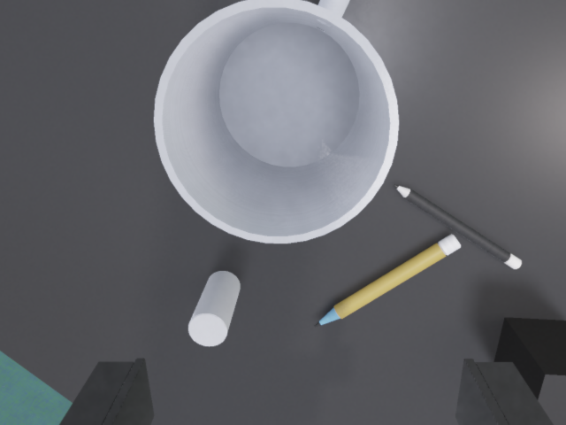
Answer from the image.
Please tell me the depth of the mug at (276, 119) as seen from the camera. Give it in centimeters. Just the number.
26.7
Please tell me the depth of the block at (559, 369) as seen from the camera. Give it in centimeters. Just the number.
25.9
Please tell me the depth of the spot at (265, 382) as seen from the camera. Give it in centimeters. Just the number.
34.1
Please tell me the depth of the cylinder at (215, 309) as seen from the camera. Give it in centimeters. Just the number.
26.5
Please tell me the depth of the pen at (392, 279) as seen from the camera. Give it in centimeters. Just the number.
29.3
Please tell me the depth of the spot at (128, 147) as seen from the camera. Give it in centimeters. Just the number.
28.2
